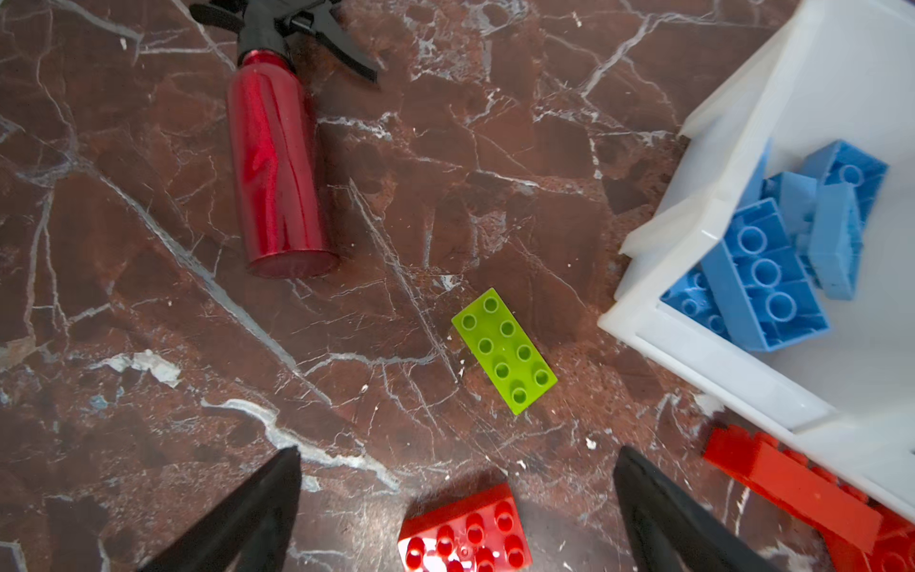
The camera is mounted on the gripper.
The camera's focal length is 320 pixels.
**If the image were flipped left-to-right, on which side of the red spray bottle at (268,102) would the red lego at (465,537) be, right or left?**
Left.

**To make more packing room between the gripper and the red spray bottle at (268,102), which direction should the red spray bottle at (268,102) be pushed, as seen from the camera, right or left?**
Left.

